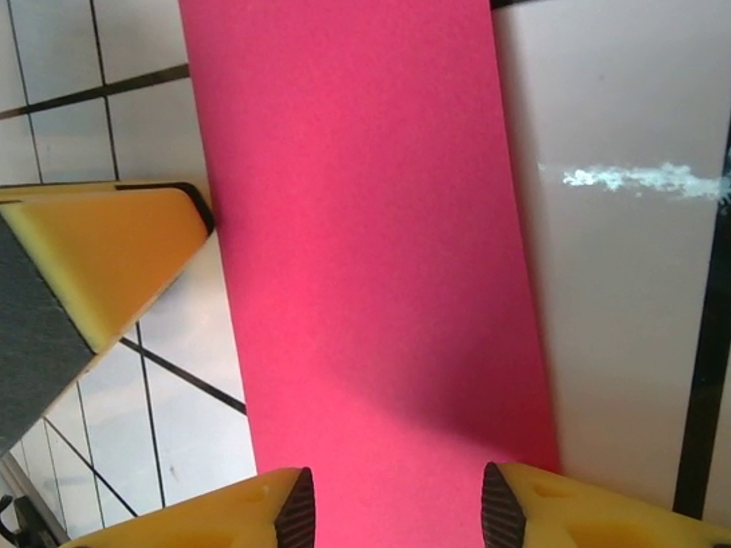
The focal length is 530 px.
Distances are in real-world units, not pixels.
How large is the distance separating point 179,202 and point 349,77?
0.055m

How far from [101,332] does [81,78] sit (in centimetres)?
13.9

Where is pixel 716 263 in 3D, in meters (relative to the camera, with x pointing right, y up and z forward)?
(0.046, 0.001, 0.067)

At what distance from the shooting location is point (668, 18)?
0.067 metres

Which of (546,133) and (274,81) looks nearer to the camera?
(546,133)

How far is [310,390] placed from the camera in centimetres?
13.6

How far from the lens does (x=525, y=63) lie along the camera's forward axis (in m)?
0.082

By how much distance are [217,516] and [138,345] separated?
16.6 cm

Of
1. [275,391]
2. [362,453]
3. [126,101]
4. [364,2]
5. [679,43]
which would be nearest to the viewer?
[679,43]

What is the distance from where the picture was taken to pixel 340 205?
0.117 metres

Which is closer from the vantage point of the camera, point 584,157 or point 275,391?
point 584,157

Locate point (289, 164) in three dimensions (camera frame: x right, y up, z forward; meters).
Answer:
(-0.018, 0.026, 0.127)

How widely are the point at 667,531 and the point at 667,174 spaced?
1.81 inches

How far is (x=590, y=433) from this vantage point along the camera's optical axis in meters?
0.084

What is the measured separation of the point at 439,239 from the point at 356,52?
0.134ft

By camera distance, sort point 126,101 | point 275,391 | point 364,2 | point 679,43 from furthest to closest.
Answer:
1. point 126,101
2. point 275,391
3. point 364,2
4. point 679,43

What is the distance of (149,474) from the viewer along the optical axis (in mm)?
241

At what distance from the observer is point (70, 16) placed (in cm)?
20.7

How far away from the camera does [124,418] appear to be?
0.828 ft

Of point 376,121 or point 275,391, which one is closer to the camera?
point 376,121

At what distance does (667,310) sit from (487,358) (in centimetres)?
3.2

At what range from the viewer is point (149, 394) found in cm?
22.2

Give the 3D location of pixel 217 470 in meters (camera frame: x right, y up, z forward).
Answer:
(-0.053, -0.071, 0.188)
